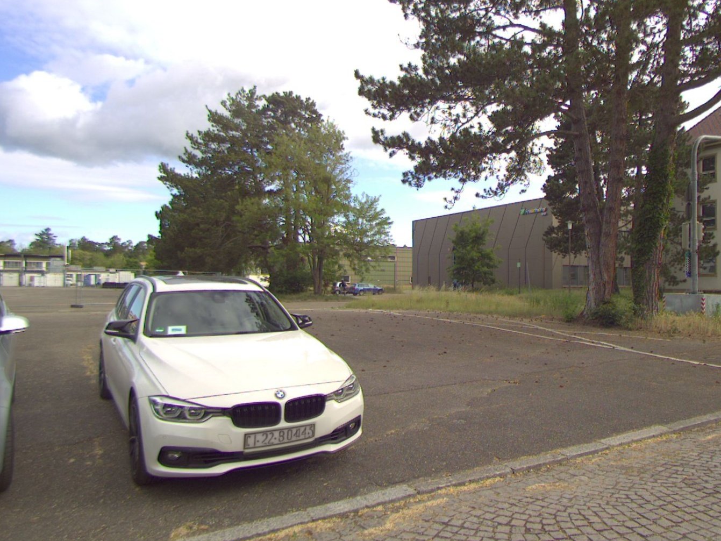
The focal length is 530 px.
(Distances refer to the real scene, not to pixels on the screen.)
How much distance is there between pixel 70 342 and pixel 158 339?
7019 millimetres

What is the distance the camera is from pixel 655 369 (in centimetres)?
842

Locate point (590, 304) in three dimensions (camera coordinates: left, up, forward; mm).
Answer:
(-7047, -989, 15640)

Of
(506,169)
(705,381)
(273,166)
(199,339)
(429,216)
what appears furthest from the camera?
(429,216)

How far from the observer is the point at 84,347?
10072mm

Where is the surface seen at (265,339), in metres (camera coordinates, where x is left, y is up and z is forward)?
(0.83, -0.59, 4.80)

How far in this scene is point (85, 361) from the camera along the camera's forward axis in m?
8.66

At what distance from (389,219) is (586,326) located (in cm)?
2988

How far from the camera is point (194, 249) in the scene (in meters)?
43.8

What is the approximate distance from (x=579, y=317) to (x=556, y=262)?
132 ft

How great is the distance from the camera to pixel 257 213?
143 feet

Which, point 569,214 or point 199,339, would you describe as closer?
point 199,339

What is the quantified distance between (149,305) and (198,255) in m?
41.1

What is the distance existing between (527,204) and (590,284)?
4237 centimetres

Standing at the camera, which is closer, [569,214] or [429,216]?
[569,214]

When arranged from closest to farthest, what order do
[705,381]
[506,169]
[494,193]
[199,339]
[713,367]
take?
[199,339], [705,381], [713,367], [506,169], [494,193]

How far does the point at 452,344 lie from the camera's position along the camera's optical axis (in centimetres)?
1100

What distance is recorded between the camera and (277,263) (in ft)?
154

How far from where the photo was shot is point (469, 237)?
45.5 m

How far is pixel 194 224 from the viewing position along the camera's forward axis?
44.0 metres

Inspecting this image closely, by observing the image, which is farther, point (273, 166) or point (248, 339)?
point (273, 166)

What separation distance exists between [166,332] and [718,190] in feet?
146

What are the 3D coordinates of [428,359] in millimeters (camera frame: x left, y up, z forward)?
(-1195, -1488, 9122)
